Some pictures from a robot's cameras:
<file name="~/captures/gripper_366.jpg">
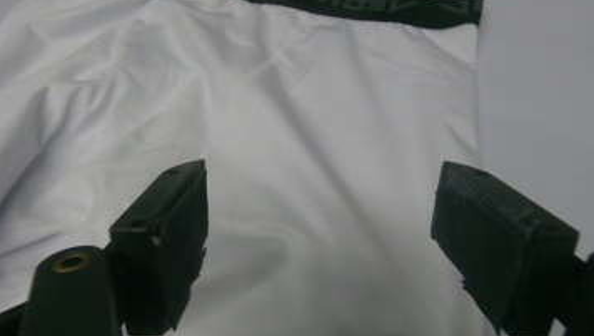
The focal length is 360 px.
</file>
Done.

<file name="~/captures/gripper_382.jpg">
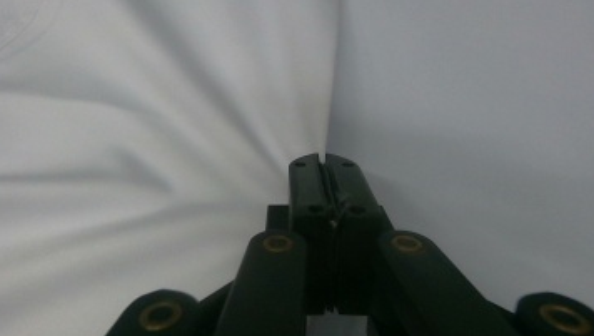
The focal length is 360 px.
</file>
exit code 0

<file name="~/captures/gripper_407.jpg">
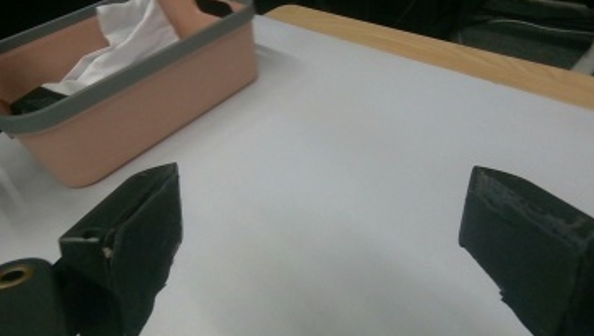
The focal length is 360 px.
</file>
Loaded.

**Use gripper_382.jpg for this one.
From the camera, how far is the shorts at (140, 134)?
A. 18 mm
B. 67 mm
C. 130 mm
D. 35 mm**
C.

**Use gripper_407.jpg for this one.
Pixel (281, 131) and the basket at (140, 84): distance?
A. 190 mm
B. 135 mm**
B.

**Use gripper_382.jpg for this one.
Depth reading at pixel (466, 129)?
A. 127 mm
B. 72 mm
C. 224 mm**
A.

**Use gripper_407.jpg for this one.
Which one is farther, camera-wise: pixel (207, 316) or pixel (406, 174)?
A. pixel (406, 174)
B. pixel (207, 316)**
A.

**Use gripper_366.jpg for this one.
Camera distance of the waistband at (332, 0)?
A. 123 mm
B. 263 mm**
B.

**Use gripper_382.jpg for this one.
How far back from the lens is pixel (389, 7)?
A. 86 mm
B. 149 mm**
B.

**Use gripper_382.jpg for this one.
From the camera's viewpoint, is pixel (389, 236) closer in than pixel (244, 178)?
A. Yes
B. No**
A.

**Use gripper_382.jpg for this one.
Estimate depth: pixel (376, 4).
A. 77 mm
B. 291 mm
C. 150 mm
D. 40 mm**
C.

